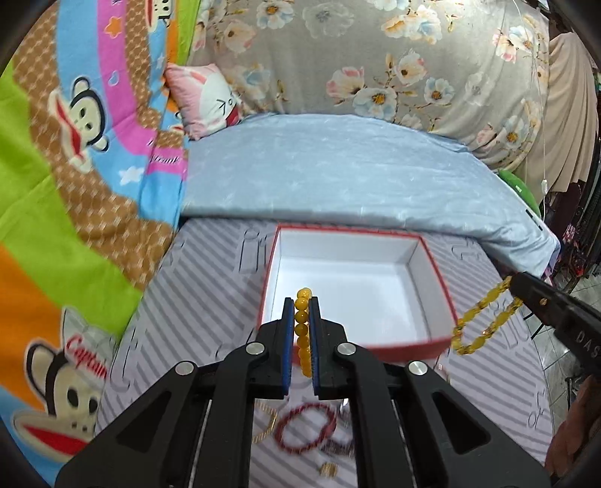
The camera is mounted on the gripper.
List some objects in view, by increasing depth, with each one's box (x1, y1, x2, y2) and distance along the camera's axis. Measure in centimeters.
gold chain bracelet: [252, 402, 278, 444]; 17.7 cm
dark red bead bracelet: [274, 402, 336, 455]; 18.2 cm
white box: [259, 225, 456, 362]; 32.2 cm
light blue blanket: [182, 114, 559, 276]; 58.5 cm
pink cat pillow: [165, 63, 240, 140]; 72.9 cm

